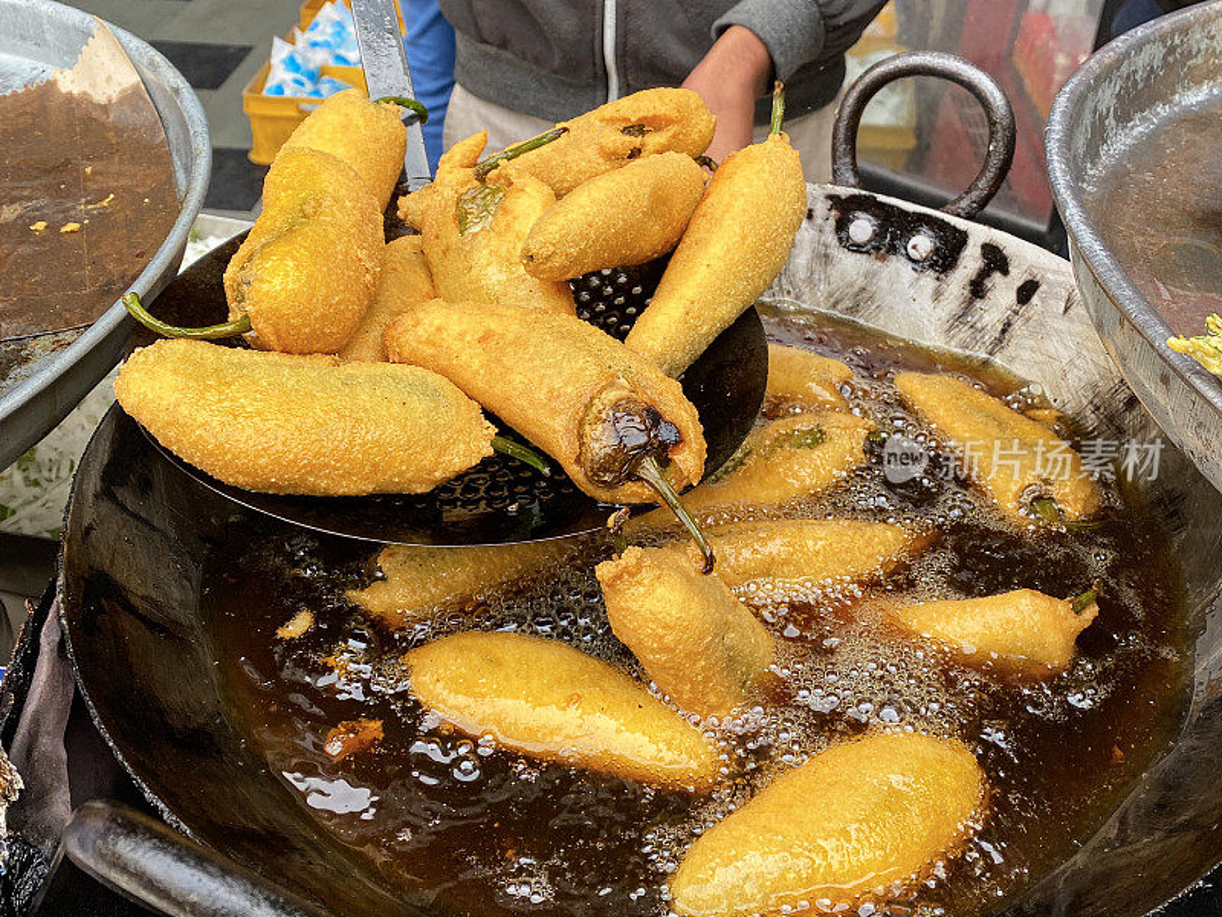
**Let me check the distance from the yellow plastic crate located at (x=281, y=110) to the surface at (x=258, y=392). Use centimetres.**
75.7 cm

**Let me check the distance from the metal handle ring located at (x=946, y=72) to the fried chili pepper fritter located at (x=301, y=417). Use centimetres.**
37.6 cm

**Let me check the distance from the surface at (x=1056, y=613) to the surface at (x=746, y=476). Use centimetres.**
15.4 cm

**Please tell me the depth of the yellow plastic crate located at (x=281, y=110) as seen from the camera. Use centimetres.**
130.2 cm

